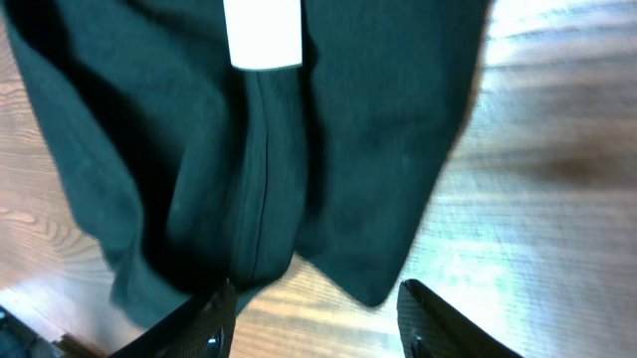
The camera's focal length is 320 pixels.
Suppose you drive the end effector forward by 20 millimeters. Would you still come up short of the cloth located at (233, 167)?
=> yes
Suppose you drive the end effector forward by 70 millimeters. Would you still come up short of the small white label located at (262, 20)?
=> no
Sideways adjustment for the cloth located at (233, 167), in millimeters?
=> 32 millimeters to the left, roughly.
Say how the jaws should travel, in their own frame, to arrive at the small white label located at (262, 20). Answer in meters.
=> Move 0.018 meters to the left, 0.074 meters up and 0.046 meters forward.
